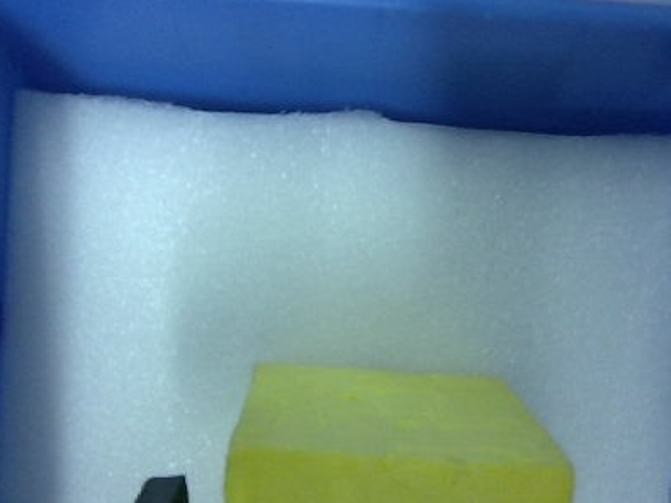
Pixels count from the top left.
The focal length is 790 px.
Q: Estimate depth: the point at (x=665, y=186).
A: ~19.0 cm
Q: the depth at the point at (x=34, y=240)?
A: ~19.2 cm
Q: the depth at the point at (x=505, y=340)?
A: ~19.4 cm
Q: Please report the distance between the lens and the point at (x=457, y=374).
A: ~19.5 cm
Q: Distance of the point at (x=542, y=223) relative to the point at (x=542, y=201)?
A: ~0.5 cm
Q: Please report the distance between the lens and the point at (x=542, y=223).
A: ~19.1 cm
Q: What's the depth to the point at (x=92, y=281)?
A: ~19.4 cm
